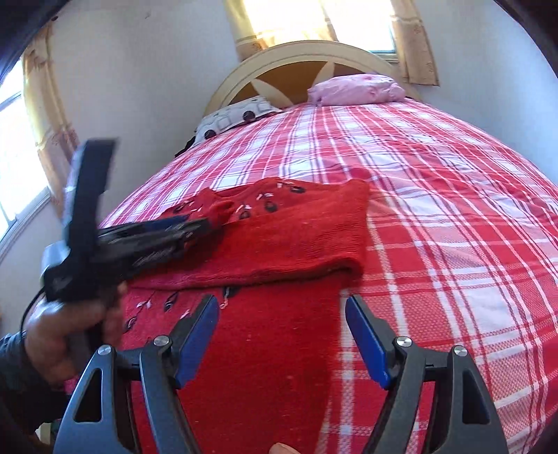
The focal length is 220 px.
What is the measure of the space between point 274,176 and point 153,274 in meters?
0.284

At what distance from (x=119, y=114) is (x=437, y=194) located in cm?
224.1

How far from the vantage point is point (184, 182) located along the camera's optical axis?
1.839ft

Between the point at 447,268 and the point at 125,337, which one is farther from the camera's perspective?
the point at 125,337

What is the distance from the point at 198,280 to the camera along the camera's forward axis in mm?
219

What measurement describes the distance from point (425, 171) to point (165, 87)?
89.88 inches

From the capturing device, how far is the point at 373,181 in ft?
0.986

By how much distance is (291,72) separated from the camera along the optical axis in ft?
4.137

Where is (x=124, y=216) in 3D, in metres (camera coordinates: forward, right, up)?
(0.555, -0.506, 0.077)

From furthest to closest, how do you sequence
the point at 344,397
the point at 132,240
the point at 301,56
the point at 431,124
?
the point at 301,56 > the point at 431,124 > the point at 132,240 > the point at 344,397

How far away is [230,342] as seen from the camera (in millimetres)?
154

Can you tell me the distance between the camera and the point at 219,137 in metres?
1.103

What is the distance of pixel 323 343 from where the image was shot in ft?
0.439

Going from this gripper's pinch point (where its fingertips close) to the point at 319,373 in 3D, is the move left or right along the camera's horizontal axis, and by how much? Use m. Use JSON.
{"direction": "right", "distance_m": 0.024}

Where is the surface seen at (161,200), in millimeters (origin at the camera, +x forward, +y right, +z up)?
(520, -331, 110)

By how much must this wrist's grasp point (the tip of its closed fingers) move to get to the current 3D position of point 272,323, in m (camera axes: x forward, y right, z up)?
(0.029, -0.007, -0.028)

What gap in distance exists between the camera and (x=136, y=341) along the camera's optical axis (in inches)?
7.07

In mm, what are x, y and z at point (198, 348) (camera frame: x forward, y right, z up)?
(78, -35, -46)

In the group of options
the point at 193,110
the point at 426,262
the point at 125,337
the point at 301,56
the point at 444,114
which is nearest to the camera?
the point at 426,262

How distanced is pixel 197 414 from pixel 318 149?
1.728 feet

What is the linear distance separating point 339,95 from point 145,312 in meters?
1.258

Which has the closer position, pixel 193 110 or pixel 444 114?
pixel 444 114

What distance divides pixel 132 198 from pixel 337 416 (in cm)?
91.2

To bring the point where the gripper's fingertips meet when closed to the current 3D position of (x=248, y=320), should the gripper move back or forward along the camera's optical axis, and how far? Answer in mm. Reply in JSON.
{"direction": "forward", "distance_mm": 38}

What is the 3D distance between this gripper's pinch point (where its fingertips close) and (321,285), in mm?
51

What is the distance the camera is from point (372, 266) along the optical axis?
0.591 ft

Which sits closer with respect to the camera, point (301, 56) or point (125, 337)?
point (125, 337)
